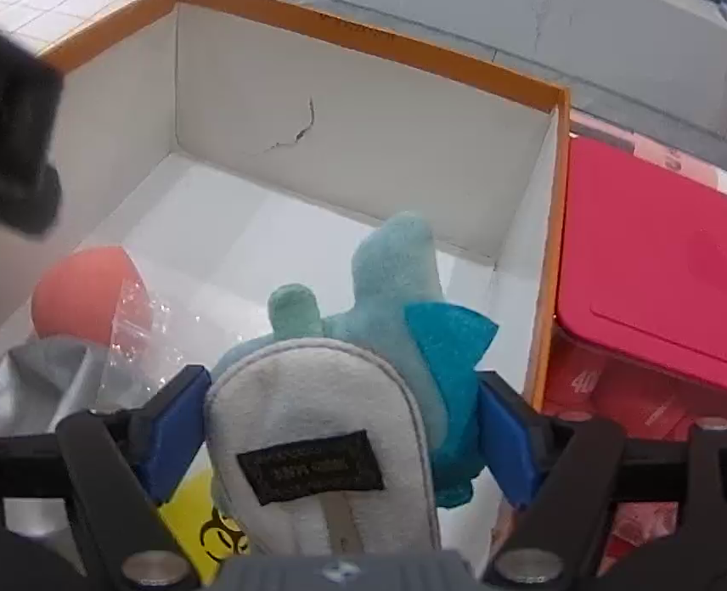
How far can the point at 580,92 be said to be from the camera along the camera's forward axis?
1.50m

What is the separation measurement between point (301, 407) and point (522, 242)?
0.17 meters

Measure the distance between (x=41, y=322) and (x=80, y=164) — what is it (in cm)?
8.9

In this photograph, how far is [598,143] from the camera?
24.5cm

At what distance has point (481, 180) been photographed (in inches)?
12.64

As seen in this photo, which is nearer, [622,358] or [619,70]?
[622,358]

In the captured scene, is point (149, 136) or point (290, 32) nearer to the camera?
point (290, 32)

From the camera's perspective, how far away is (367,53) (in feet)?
0.97

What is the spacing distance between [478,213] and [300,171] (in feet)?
0.33

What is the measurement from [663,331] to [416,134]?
0.18 meters

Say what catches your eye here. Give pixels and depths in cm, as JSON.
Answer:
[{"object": "red lidded container", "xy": [694, 279], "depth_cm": 19.5}, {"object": "orange-rimmed white box", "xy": [352, 32], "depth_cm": 29.0}, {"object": "blue plush toy", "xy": [397, 314], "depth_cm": 13.0}]

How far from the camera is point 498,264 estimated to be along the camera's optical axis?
0.34 m

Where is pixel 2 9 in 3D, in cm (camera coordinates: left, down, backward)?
(33.3, -25.6, -47.5)

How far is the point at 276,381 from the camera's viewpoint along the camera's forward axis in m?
0.11

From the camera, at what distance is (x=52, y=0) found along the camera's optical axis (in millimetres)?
496

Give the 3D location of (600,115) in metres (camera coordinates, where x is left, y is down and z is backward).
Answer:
(-0.587, -0.432, -1.445)

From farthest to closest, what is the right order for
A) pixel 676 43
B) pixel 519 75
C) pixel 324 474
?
pixel 676 43, pixel 519 75, pixel 324 474

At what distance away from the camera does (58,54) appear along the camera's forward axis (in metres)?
0.23
